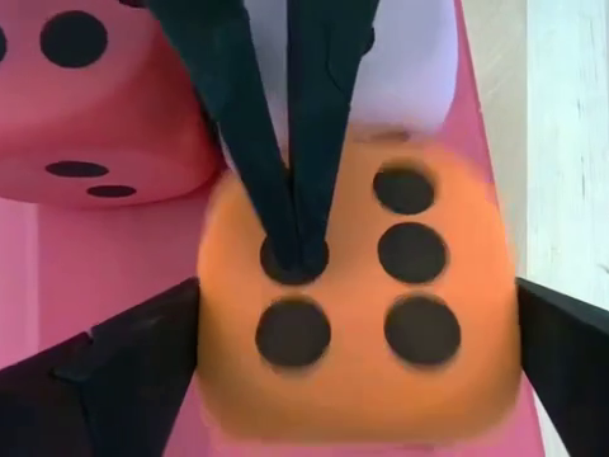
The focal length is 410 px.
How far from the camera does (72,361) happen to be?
0.215ft

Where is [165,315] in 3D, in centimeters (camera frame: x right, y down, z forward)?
(-2.8, 1.8, 8.6)

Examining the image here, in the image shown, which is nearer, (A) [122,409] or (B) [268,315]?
(A) [122,409]

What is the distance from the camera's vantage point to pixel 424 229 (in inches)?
4.01

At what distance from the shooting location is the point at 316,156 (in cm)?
7.5

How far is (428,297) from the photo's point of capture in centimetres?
9.6

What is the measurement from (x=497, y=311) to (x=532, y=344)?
0.034 feet

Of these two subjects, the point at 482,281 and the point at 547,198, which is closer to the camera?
the point at 482,281

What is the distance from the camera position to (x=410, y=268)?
9.8 cm

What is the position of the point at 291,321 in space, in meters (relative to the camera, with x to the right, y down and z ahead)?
(-0.003, 0.021, 0.095)

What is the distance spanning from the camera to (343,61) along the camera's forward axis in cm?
6.8

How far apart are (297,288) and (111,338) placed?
4.0 centimetres

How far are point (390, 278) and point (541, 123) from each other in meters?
0.170

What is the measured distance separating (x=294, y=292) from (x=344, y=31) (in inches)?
2.24

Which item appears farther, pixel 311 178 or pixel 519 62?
pixel 519 62

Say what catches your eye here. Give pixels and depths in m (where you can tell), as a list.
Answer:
- orange die [354,298]: 0.097 m
- red die [56,95]

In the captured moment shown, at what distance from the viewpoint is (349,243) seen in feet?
0.331

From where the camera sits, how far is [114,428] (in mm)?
70
